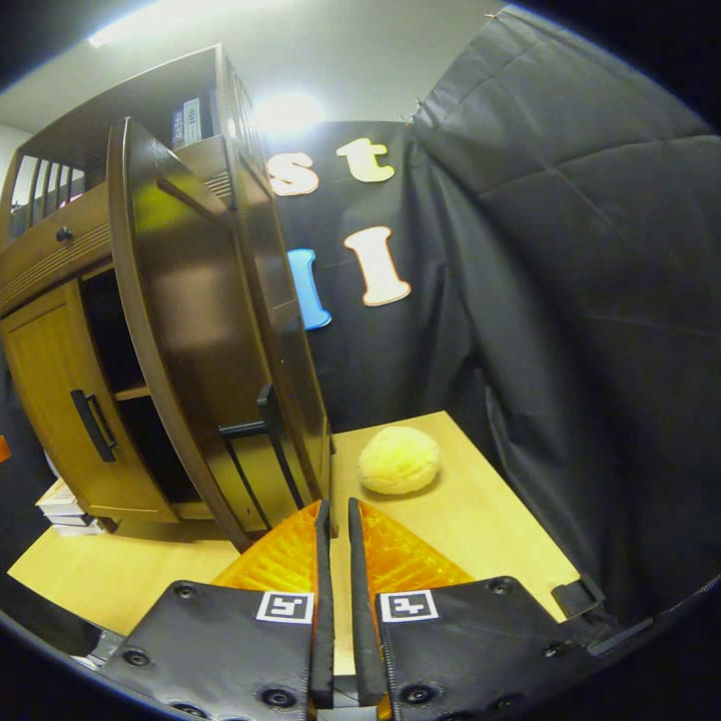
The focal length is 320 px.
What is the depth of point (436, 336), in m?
1.168
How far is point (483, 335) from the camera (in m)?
0.952
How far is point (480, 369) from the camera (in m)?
1.059
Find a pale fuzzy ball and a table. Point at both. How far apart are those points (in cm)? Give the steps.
Pale fuzzy ball: at (398, 459), depth ≈ 58.9 cm
Table: at (493, 521), depth ≈ 44.4 cm
Offset in the image plane ≈ 17.7 cm
Depth offset = 58.9 - 44.4 = 14.5 cm
Straight-line distance = sqrt(offset in the image plane^2 + depth offset^2) = sqrt(17.7^2 + 14.5^2) = 22.9 cm
